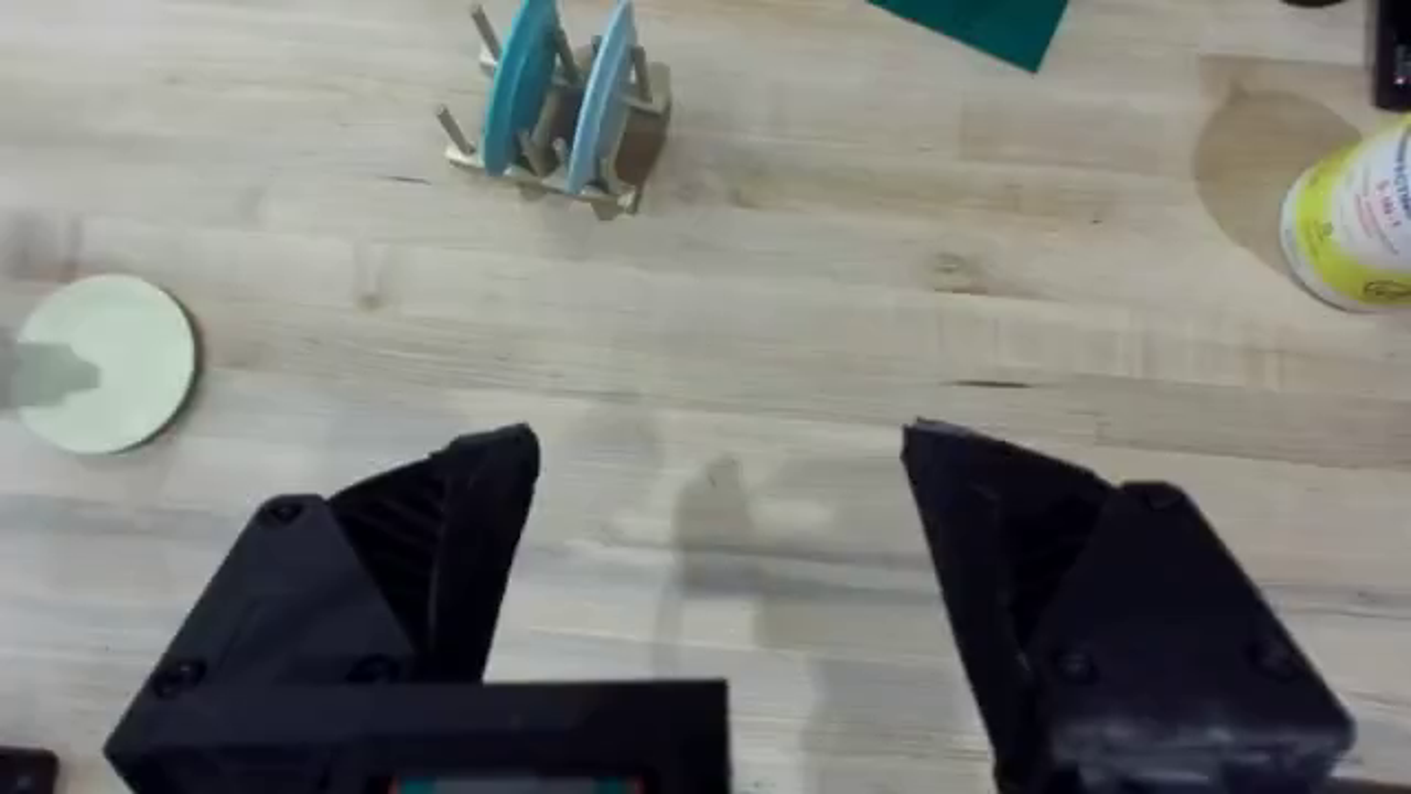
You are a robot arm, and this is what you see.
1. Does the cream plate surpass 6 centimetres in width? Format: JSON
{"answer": true}
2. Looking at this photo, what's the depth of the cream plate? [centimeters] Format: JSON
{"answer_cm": 52.0}
